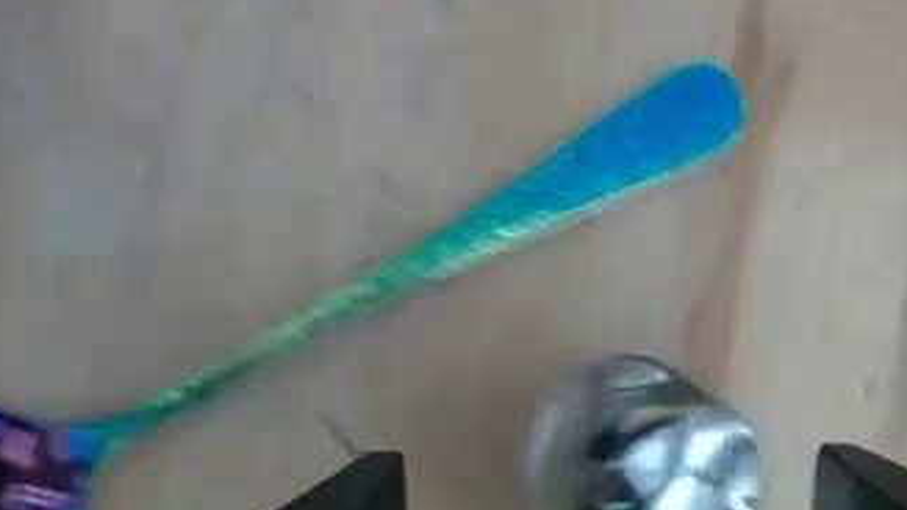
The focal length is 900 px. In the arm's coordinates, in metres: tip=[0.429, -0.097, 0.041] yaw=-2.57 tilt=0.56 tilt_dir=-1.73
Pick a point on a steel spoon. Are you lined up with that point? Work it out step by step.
Steel spoon: at (658, 500)
Where the gripper would land: (488, 450)
Offset right in the image ≈ 0.016 m
Offset up in the image ≈ -0.006 m
Image right, in the arm's axes = (cos(yaw), sin(yaw)) = (cos(-2.57), sin(-2.57)) = (-0.841, -0.541)
Image up, in the arm's axes = (-sin(yaw), cos(yaw)) = (0.541, -0.841)
Move = offset right × image right + offset up × image up = 0.016 × (-0.841, -0.541) + (-0.006) × (0.541, -0.841) = (-0.017, -0.004) m
New position = tip + move = (0.429, -0.097) + (-0.017, -0.004) = (0.412, -0.101) m
Distance to move = √((-0.017)² + (-0.004)²) = 0.017 m
Lined up (within 0.02 m)? 0.017 < 0.02, so yes
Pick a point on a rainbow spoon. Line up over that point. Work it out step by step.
Rainbow spoon: at (203, 383)
Where the gripper would land: (488, 450)
Offset right in the image ≈ -0.044 m
Offset up in the image ≈ 0.011 m
Image right, in the arm's axes = (cos(yaw), sin(yaw)) = (cos(-2.57), sin(-2.57)) = (-0.841, -0.541)
Image up, in the arm's axes = (-sin(yaw), cos(yaw)) = (0.541, -0.841)
Move = offset right × image right + offset up × image up = -0.044 × (-0.841, -0.541) + 0.011 × (0.541, -0.841) = (0.043, 0.015) m
New position = tip + move = (0.429, -0.097) + (0.043, 0.015) = (0.472, -0.082) m
Distance to move = √(0.043² + 0.015²) = 0.046 m
Already lined up (within 0.02 m)? 0.046 ≥ 0.02, so no
